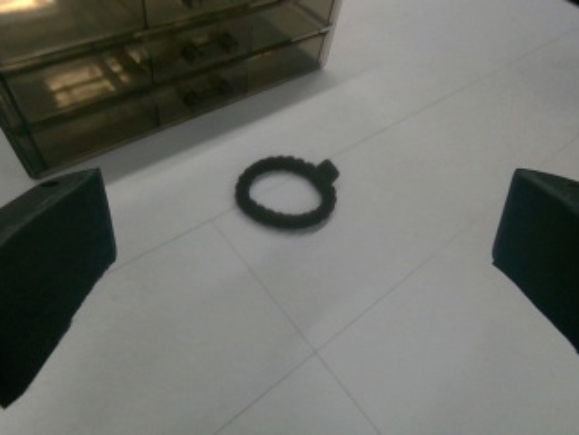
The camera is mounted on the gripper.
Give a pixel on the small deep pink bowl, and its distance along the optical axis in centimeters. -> I can't tell, because I don't see any small deep pink bowl.
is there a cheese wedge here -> Nope.
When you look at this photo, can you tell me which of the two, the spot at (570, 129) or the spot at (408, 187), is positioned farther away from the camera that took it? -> The spot at (570, 129).
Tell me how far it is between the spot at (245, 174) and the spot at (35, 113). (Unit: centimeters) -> 11.5cm.
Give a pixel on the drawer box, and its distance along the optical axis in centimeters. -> (136, 62), 21.1cm
